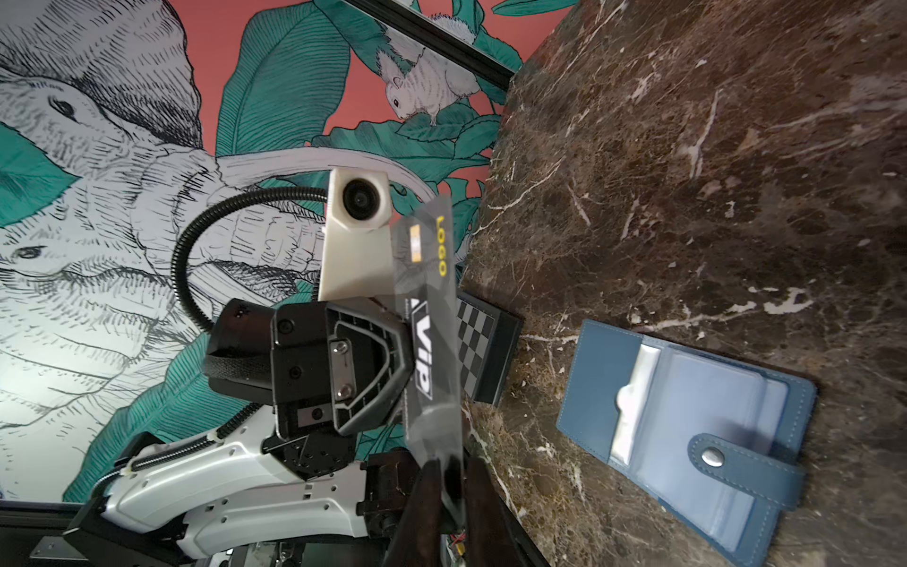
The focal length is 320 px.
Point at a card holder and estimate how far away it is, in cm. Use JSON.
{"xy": [666, 408], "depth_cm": 23.0}
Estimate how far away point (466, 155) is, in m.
0.758
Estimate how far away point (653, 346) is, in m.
0.252
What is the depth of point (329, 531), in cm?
35.8
